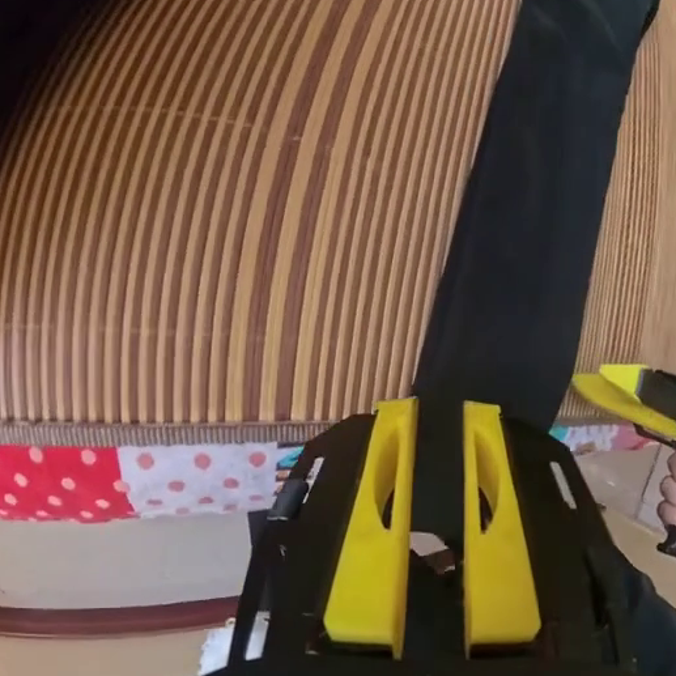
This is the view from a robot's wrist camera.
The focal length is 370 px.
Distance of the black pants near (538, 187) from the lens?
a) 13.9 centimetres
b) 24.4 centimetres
b) 24.4 centimetres
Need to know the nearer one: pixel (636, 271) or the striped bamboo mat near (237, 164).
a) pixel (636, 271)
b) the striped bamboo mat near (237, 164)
b) the striped bamboo mat near (237, 164)
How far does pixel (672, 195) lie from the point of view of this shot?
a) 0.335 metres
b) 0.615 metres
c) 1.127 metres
a) 0.335 metres
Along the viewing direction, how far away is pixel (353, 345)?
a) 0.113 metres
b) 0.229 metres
b) 0.229 metres
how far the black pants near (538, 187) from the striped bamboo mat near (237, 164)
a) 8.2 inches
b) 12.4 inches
a) 8.2 inches
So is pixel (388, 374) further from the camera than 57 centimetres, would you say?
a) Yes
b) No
b) No
